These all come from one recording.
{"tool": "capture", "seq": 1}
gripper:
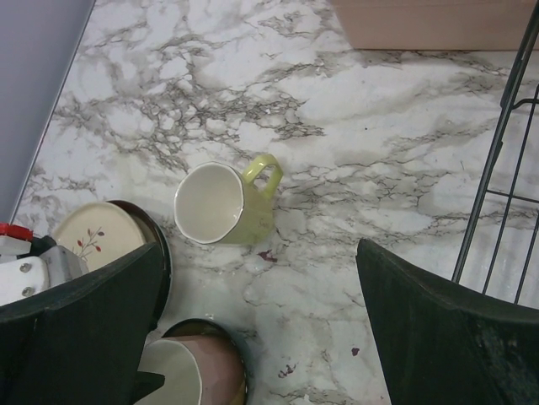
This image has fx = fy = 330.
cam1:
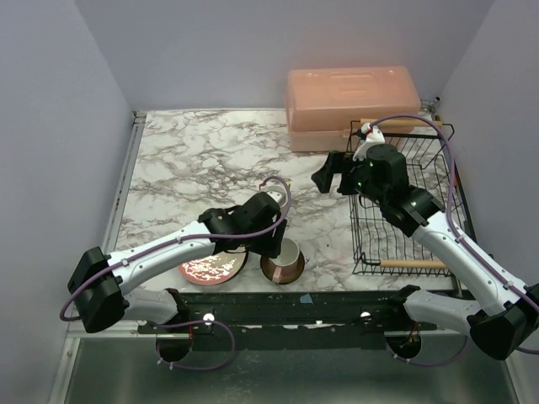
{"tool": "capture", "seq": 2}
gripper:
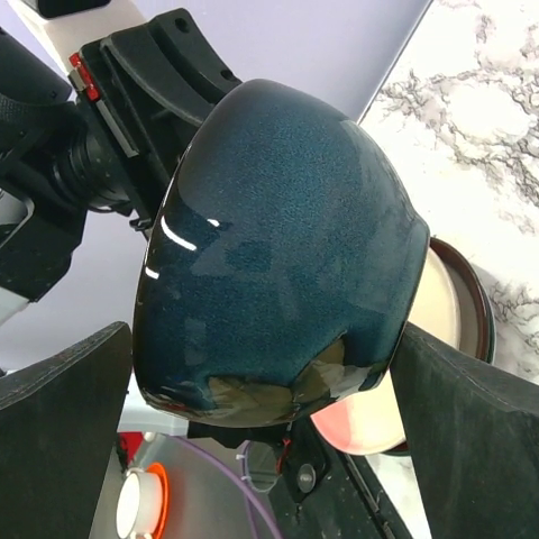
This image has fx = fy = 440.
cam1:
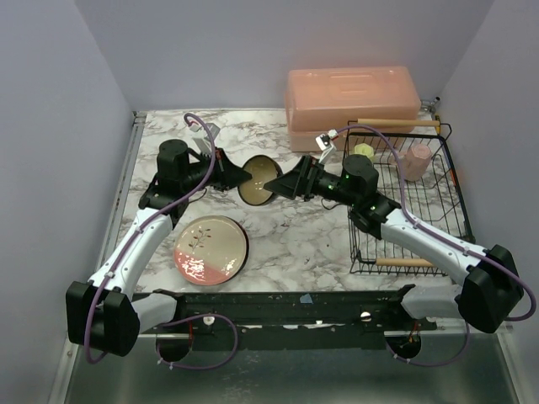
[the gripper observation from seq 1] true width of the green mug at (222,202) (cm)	7.8
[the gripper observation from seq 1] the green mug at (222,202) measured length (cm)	11.3
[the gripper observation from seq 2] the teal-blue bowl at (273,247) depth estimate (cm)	10.5
